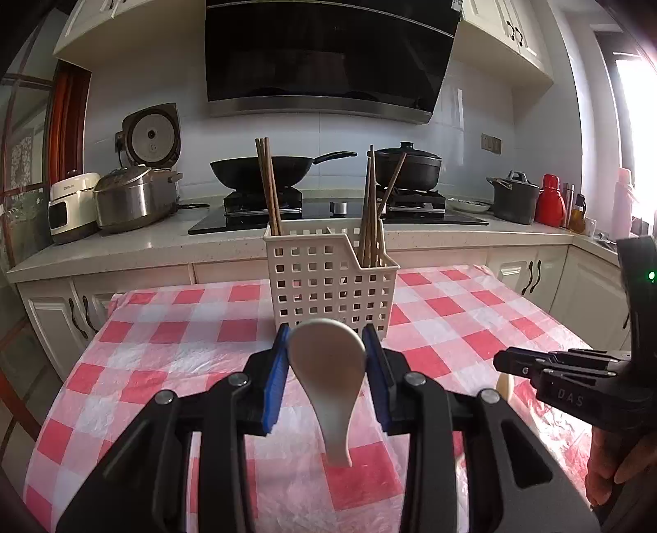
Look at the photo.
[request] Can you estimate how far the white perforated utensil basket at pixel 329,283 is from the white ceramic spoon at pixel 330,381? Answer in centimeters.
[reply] 16.9 centimeters
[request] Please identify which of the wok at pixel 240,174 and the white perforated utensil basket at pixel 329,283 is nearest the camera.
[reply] the white perforated utensil basket
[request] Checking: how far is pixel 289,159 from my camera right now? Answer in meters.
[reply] 0.587 meters
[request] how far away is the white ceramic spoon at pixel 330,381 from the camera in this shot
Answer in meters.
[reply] 0.111 meters
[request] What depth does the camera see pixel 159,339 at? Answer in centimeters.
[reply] 30.3 centimeters
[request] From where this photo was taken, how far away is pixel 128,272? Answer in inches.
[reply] 16.5 inches
